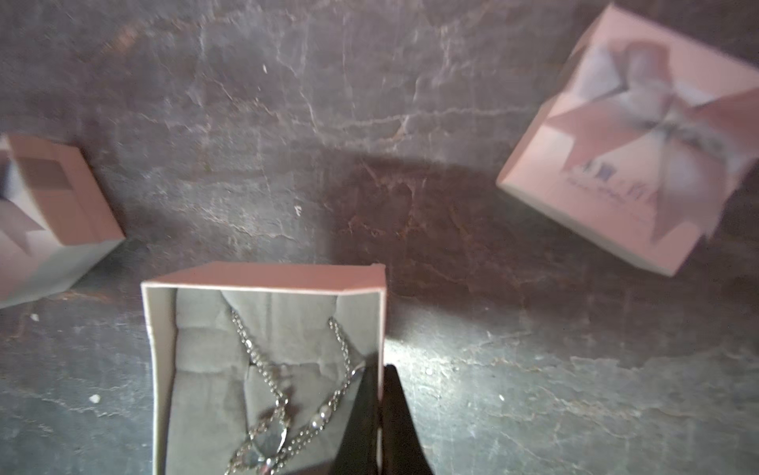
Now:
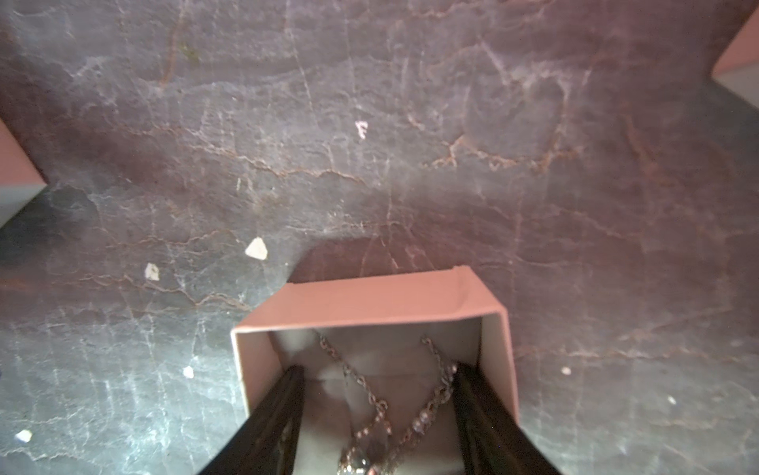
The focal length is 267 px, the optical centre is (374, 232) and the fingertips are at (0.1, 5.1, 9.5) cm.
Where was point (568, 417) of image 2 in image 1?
[433, 406]
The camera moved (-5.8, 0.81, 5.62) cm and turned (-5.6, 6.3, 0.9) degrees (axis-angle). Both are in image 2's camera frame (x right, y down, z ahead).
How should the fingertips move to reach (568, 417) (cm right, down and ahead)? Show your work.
Match in image 1: (433, 406)
Lens distortion: small
Without the rotation = (433, 406) rotated by (5.6, -6.3, -0.9) degrees = (403, 368)
Disparity in x = 403 - 568 = -165 px
Pixels from centre = 403 - 374 = 29 px
Depth = (focal length * move right - pixels from centre * move ahead) / disparity = (267 * (-5.8) - 29 * 5.62) / (-165) = (-1548.6 - 162.98) / (-165) = -1711.58 / (-165) = 10.4 cm
Right of the camera ≈ 7.6 cm
Down from the camera ≈ 6.7 cm
Offset = (right, down, depth) - fingertips = (7.6, 6.7, 10.4) - (0.1, 5.1, 9.5) = (7.5, 1.6, 0.9) cm
Is that point where the fingertips would close? no
